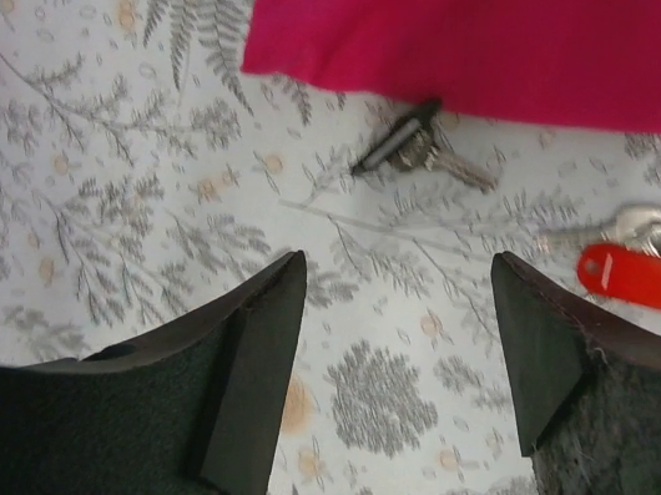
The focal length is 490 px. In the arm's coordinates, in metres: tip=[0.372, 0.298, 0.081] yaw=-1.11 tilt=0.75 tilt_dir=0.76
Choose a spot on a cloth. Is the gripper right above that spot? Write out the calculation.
Cloth: pixel (626, 14)
Going straight down, the gripper lands at: (445, 217)
Error right in the picture ≈ 0.068 m
Error up in the picture ≈ 0.080 m
Picture right, in the arm's axes = (cos(yaw), sin(yaw)) = (cos(-1.11), sin(-1.11)) = (0.445, -0.896)
Picture up, in the arm's axes = (-sin(yaw), cos(yaw)) = (0.896, 0.445)
Move = error right × picture right + error up × picture up = 0.068 × (0.445, -0.896) + 0.080 × (0.896, 0.445) = (0.102, -0.025) m
Goal = tip + move = (0.372, 0.298) + (0.102, -0.025) = (0.474, 0.273) m
Length of the move = √(0.102² + (-0.025)²) = 0.105 m
Lined up (within 0.02 m)? 0.105 ≥ 0.02, so no
